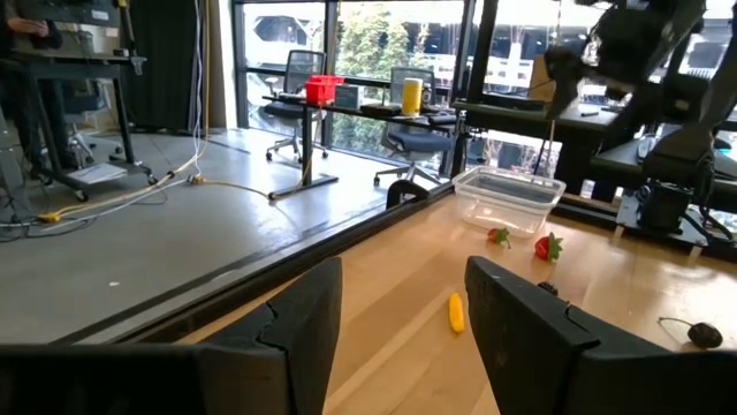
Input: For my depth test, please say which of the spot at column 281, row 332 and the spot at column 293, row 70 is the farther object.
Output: the spot at column 293, row 70
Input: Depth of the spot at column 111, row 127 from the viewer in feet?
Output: 12.1ft
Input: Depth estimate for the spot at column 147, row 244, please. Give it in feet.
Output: 7.0ft
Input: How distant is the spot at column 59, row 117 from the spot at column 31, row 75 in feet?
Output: 1.7ft
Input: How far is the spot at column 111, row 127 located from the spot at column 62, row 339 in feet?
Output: 9.8ft
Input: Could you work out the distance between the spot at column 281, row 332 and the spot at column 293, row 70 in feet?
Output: 12.9ft
